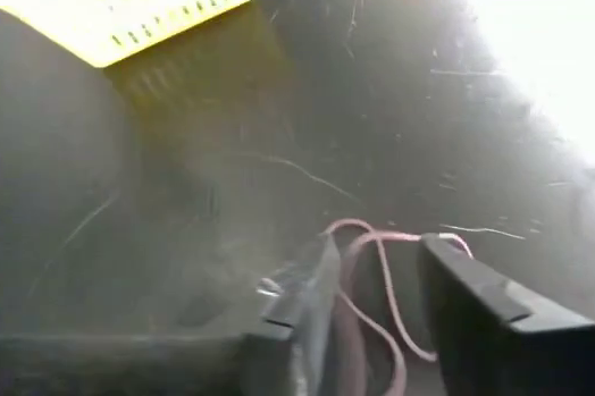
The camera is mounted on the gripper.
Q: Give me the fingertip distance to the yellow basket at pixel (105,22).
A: 16.6 centimetres
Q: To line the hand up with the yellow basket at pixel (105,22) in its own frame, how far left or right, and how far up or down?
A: left by 12.2 centimetres, then up by 7.0 centimetres
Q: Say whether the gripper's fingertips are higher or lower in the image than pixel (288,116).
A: lower
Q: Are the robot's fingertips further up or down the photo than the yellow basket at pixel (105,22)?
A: down
